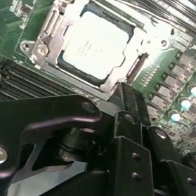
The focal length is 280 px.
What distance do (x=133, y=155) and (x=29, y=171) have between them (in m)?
0.037

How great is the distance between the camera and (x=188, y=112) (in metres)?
0.252

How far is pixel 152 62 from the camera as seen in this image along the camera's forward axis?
0.764ft

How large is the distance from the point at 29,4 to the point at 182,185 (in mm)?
180

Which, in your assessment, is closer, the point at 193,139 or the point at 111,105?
the point at 111,105

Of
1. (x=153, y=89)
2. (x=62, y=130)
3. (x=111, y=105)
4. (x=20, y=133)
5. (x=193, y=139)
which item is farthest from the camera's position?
(x=193, y=139)

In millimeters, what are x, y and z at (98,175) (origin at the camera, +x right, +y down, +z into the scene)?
(0, 24, 87)

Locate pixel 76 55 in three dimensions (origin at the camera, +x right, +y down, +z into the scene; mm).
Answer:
(-17, -33, 223)

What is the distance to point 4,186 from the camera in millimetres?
69

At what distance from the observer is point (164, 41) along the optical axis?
0.225 metres

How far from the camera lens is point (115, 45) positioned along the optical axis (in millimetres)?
219

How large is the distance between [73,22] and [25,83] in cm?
6.5

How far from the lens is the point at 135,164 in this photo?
8.7cm

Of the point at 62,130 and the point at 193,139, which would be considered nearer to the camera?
the point at 62,130

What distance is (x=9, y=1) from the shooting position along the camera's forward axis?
214 millimetres

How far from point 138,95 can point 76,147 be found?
6.2 cm

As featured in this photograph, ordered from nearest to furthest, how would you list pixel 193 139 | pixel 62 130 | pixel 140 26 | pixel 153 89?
pixel 62 130 < pixel 140 26 < pixel 153 89 < pixel 193 139

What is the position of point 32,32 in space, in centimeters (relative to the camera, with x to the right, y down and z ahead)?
(-5.1, -5.1, 22.3)

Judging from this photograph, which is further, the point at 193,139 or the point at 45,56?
the point at 193,139

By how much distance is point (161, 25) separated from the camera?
0.723 feet

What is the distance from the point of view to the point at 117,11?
8.43 inches

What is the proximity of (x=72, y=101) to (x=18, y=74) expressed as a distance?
13.9cm
